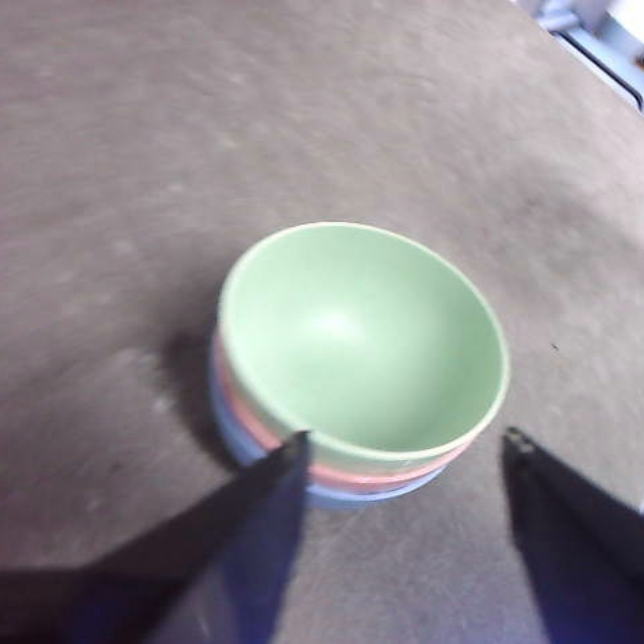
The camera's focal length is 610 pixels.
the green bowl near (363, 344) measured width: 5.8 inches
depth reading for the green bowl near (363, 344): 15.7 inches
